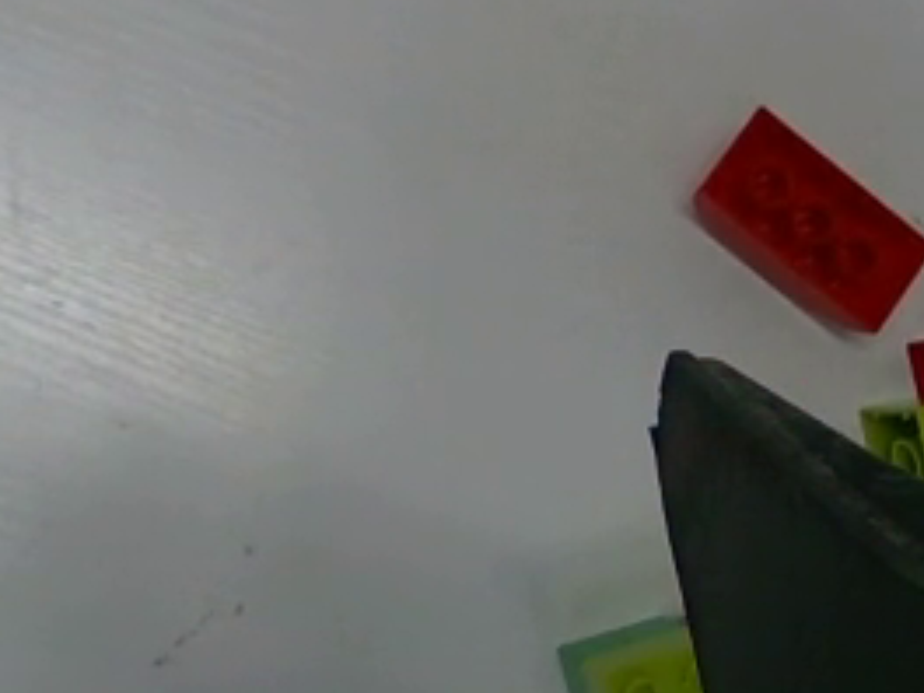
To widen the gap between the red lego at x=817, y=236 and the yellow-green lego at x=631, y=680 by nudging only the yellow-green lego at x=631, y=680, which side of the yellow-green lego at x=631, y=680 do you touch, right or left, in the camera's view?
right
From the camera's viewpoint, would 'go left of the red lego at x=817, y=236' be a good hint for finding the yellow-green lego at x=631, y=680?
yes
If the photo were a map with north at the top, would the yellow-green lego at x=631, y=680 be south of the red lego at x=817, y=236?
yes
Cropping slivers off the image's lower edge, which object is lost sooner, the yellow-green lego at x=631, y=680 or the red lego at x=817, y=236?
the yellow-green lego
